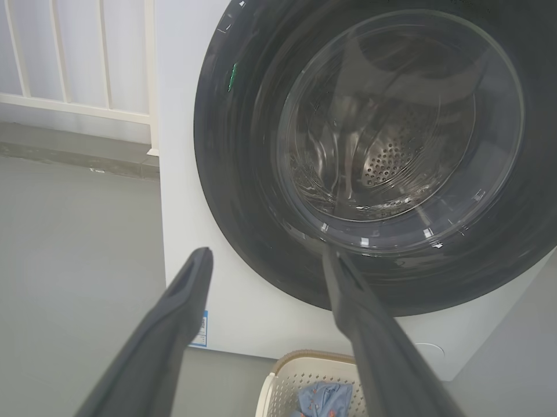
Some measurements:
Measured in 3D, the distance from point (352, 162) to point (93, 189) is 968 mm.
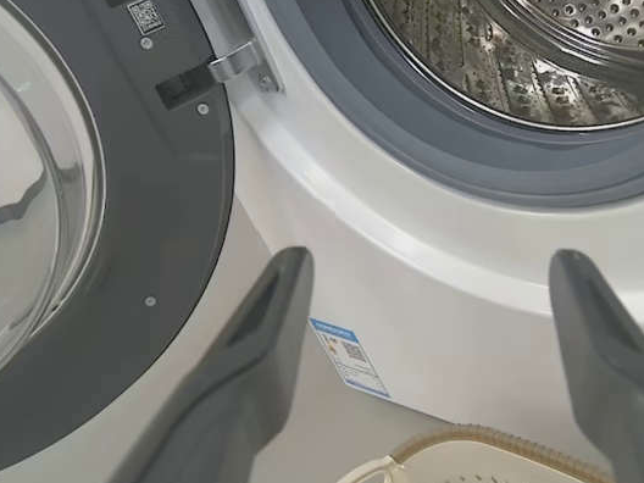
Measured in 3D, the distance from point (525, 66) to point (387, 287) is 265 mm.
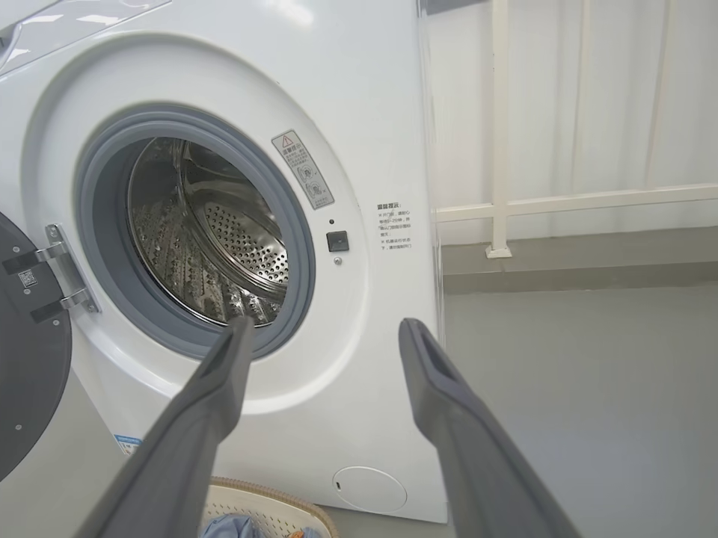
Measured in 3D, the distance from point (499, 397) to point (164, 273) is 668 mm.
